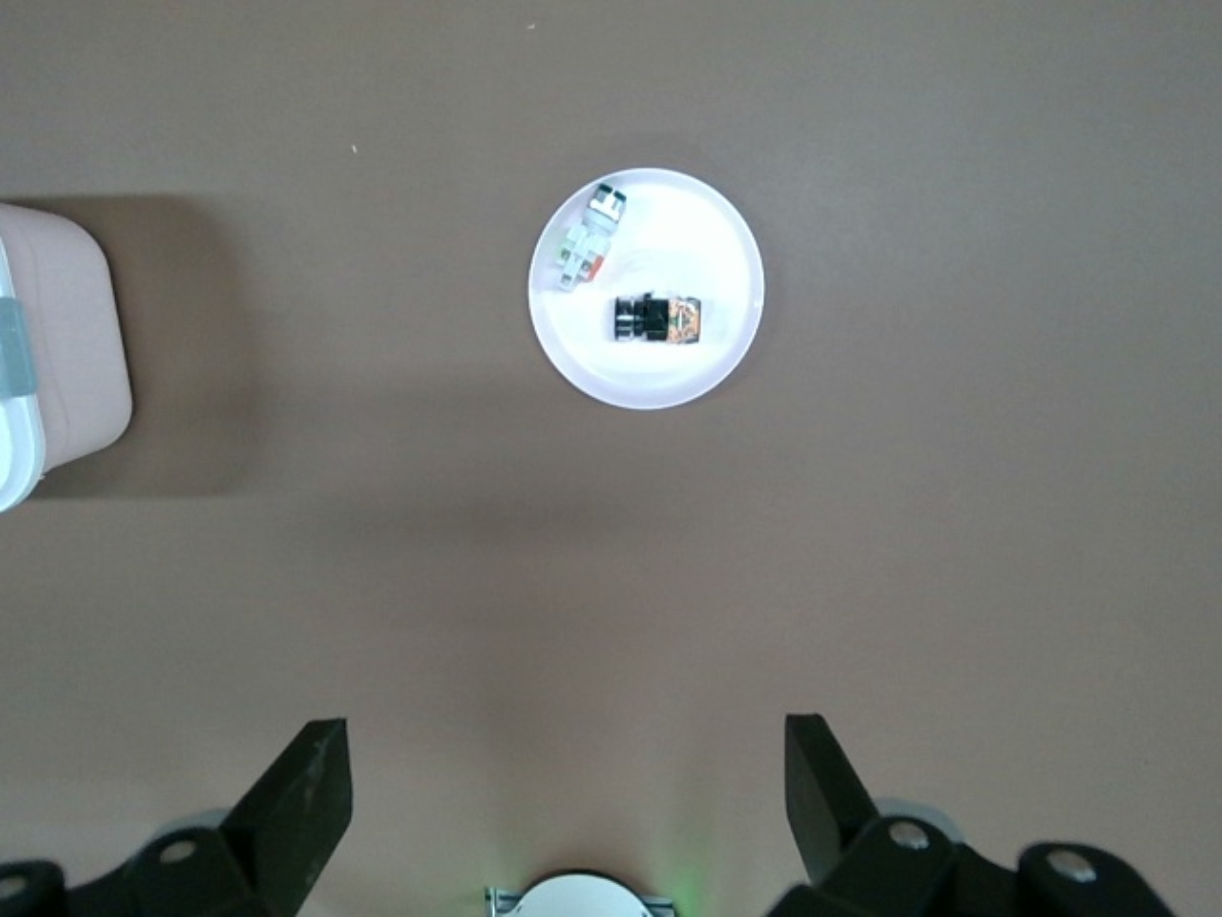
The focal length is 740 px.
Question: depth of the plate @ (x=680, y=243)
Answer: 57.6 centimetres

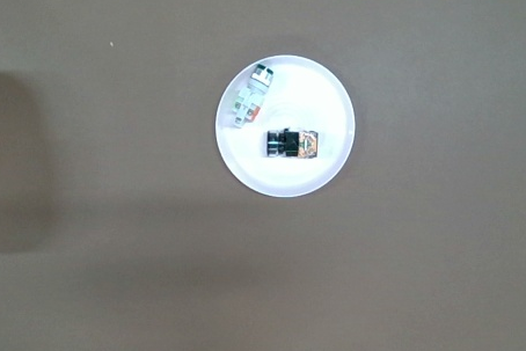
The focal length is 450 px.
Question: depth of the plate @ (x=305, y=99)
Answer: 59.4 centimetres

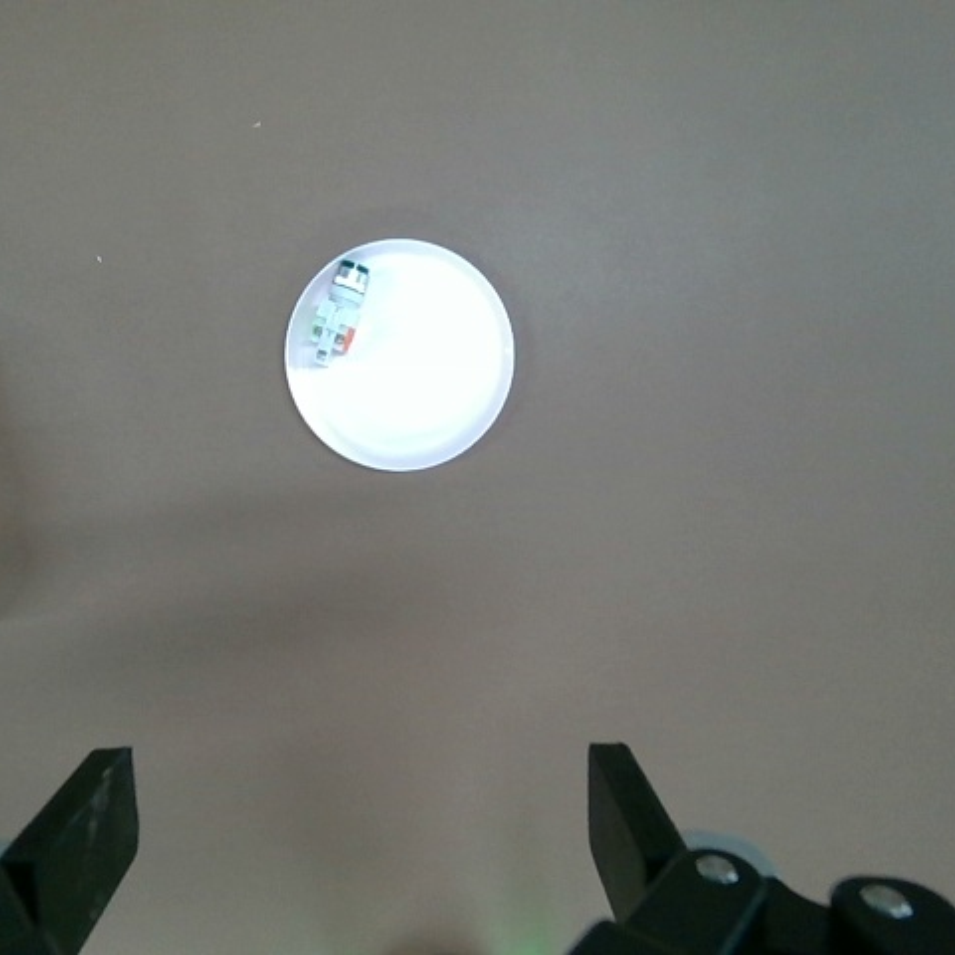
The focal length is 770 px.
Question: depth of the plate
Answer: 63.2 centimetres

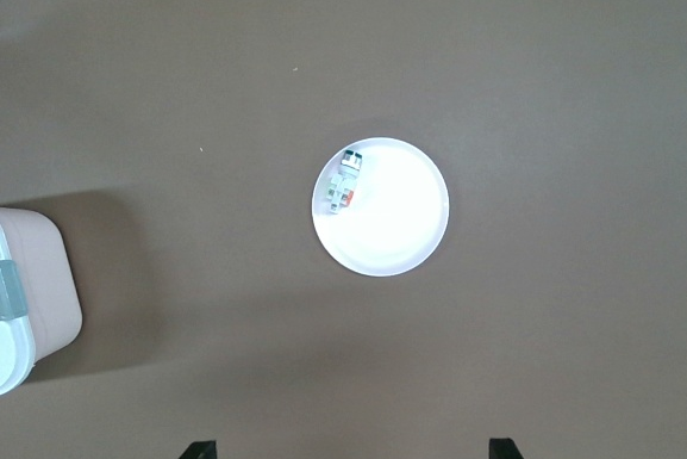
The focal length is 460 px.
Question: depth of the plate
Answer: 63.3 centimetres

